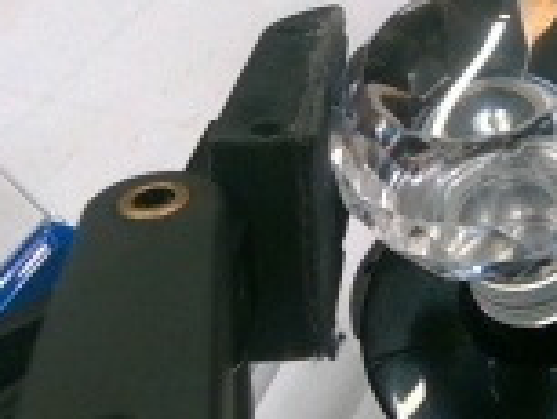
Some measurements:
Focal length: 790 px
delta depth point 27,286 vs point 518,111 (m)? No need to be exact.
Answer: 0.18 metres.
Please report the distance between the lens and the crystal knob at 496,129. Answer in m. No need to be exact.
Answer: 0.08 metres.
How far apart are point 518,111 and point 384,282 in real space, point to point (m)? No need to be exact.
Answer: 0.05 metres.
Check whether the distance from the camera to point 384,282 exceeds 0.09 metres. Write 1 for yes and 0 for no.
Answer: 1
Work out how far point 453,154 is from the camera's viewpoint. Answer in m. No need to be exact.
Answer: 0.08 metres.
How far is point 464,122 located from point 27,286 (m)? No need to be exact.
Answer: 0.21 metres.
